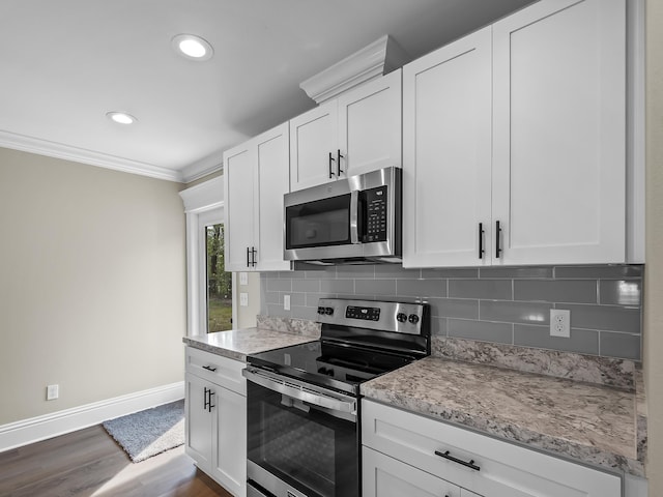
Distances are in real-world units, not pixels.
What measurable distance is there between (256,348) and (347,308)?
59cm

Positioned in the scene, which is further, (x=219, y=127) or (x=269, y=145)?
(x=219, y=127)

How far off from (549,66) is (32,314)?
385 cm

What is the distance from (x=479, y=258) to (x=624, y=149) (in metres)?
0.55

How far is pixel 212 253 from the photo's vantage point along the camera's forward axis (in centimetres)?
396

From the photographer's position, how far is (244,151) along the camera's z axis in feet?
8.21

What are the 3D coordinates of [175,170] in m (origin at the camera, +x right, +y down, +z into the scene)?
(-1.72, -0.86, 3.93)

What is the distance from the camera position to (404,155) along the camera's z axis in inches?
63.6

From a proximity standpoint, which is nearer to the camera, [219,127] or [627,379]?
[627,379]

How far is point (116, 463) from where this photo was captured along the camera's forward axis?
8.46ft

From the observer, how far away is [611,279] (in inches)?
52.9

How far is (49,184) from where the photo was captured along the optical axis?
309 cm

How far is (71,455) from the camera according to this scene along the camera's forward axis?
8.89ft

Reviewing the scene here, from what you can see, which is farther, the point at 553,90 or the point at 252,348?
the point at 252,348

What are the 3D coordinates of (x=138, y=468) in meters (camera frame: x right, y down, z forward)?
(-1.36, 1.54, 2.50)

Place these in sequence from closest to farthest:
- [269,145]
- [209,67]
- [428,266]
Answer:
1. [428,266]
2. [209,67]
3. [269,145]

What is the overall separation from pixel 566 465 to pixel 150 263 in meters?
3.78

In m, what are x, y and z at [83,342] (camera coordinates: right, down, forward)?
(-2.24, 0.85, 3.23)

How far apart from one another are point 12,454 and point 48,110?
259 cm

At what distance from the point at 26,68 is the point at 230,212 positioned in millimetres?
1356

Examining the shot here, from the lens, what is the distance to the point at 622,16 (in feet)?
3.56

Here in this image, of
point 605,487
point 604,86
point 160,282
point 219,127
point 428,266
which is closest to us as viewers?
point 605,487

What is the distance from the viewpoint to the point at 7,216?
9.44ft
